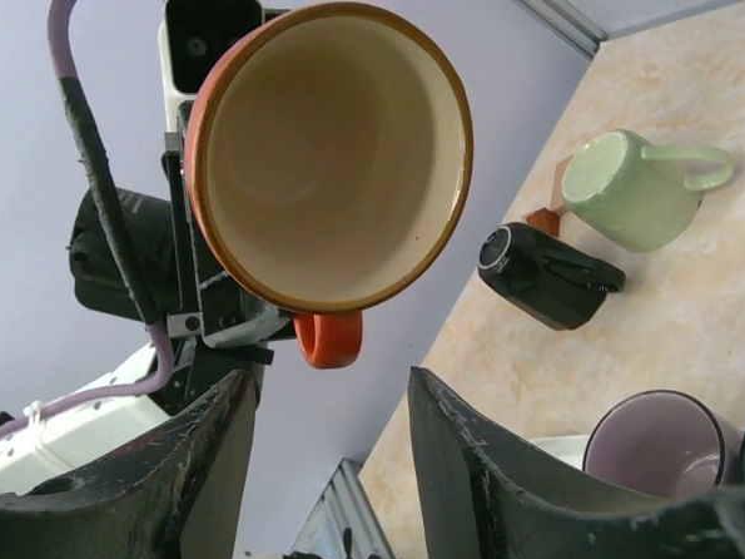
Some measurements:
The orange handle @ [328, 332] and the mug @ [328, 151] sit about 45 millimeters from each other.
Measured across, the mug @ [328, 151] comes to 62 millimeters.
